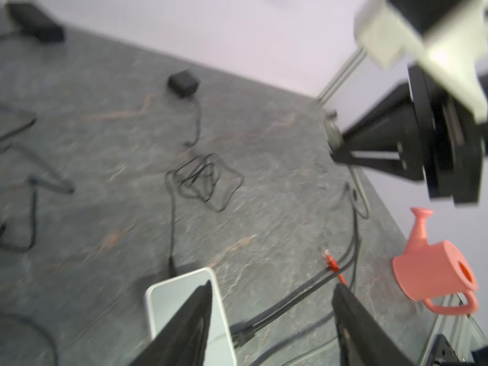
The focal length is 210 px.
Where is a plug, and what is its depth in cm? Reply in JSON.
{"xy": [182, 83], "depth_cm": 38.3}
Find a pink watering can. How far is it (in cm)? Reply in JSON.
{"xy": [432, 270], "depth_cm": 42.4}
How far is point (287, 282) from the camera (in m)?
0.319
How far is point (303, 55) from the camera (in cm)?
65.4
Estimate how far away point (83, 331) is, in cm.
18.3
